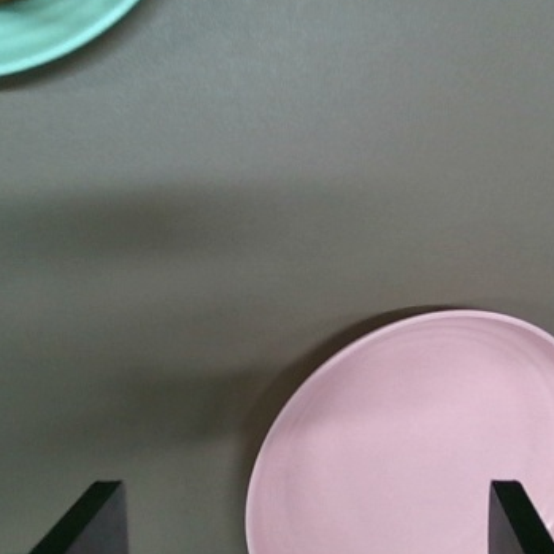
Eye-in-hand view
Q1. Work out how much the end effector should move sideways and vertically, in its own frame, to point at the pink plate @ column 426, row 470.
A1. The sideways and vertical offset from the gripper's axis to the pink plate @ column 426, row 470 is 0.053 meters right and 0.067 meters down.

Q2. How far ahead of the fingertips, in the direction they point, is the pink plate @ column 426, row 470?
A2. The axial distance from the jaws to the pink plate @ column 426, row 470 is 0.168 meters.

